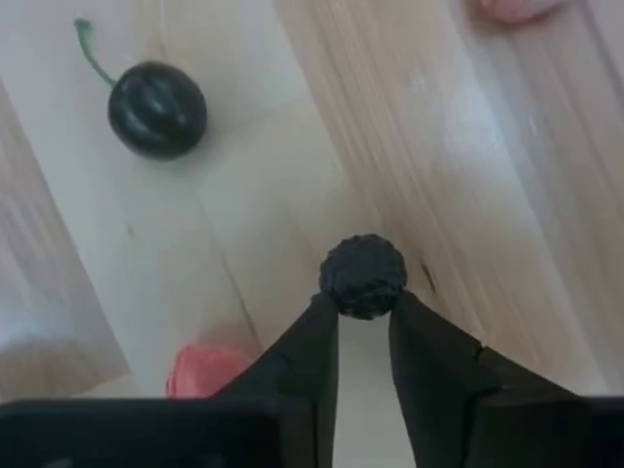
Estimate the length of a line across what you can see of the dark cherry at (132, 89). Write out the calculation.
Real span ≈ 2.0 cm
Edges: (111, 130), (148, 61)
Span in the image = √((148 − 111)² + (130 − 61)²) = 78 px
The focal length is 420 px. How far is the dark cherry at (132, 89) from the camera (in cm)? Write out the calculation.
Distance from the camera = focal length × real span / span in the image = 420 × 2.0 / 78 = 10.8 cm
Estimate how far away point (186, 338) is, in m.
0.13
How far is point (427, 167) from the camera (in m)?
0.12
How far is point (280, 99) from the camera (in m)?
0.12
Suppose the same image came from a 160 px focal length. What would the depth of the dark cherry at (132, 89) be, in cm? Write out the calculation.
Distance from the camera = focal length × real span / span in the image = 160 × 2.0 / 78 = 4.1 cm
